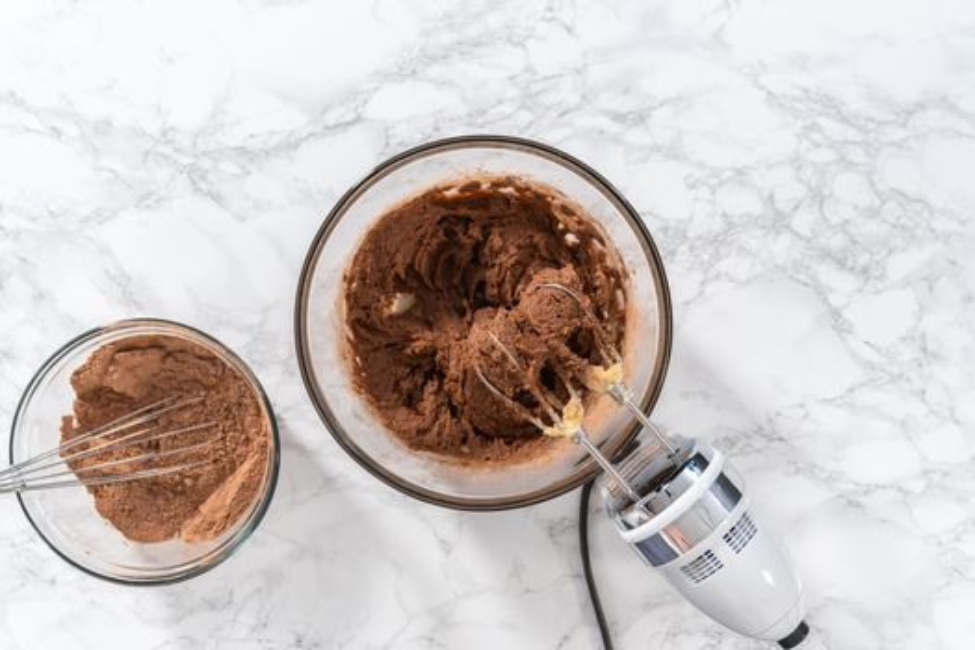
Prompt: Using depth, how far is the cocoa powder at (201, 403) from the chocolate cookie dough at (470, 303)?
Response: 201 mm

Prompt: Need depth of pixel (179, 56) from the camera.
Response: 1153 mm

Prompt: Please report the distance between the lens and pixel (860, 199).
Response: 1163 mm

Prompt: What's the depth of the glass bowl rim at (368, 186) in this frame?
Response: 1070 mm

